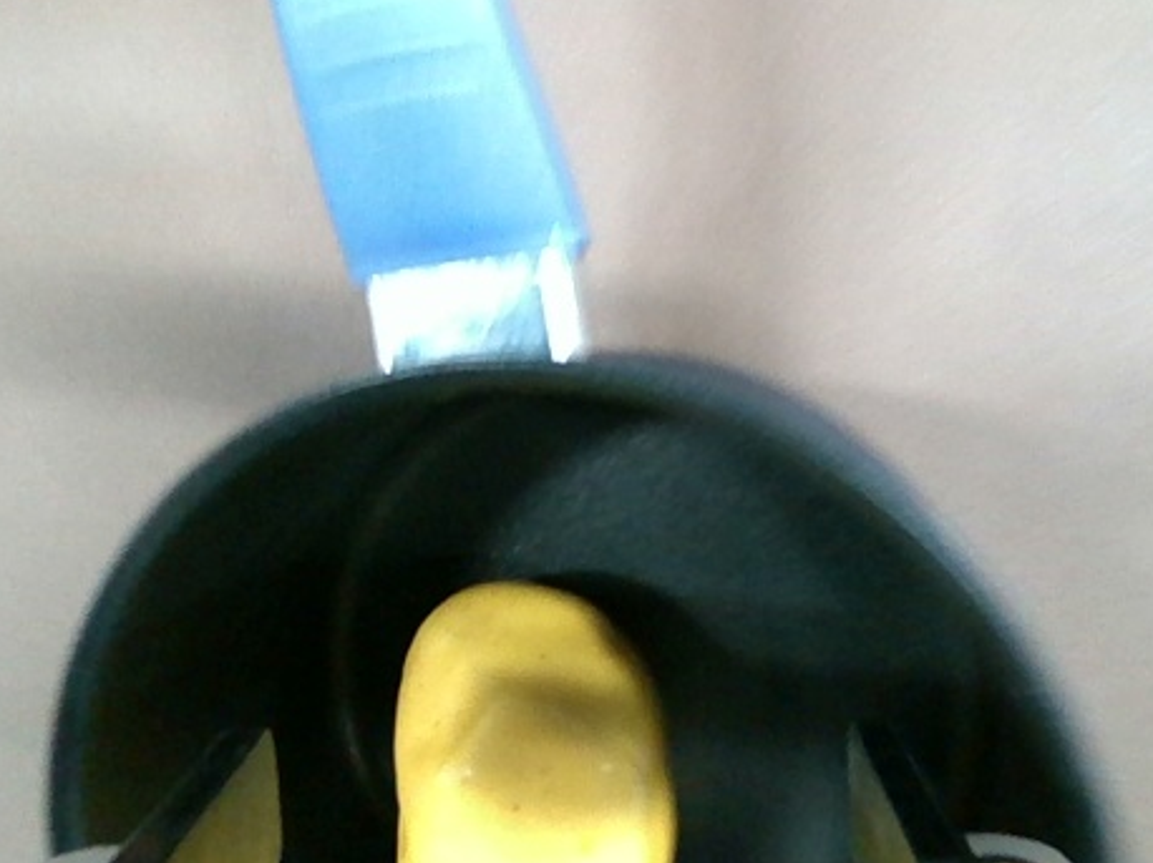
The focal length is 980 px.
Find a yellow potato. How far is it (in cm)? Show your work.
Position in the image: (537, 786)
Opposite edges: (396, 785), (670, 785)
Span in the image = 670 - 396 = 274 px
Physical span ≈ 5.2 cm
Distance from the camera = focal length * physical span / span in the image = 980 * 5.2 / 274 = 18.6 cm
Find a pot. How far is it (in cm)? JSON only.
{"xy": [826, 534], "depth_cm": 21.2}
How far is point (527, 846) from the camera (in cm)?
17.4
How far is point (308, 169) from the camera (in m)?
0.232
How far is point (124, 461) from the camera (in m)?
0.252
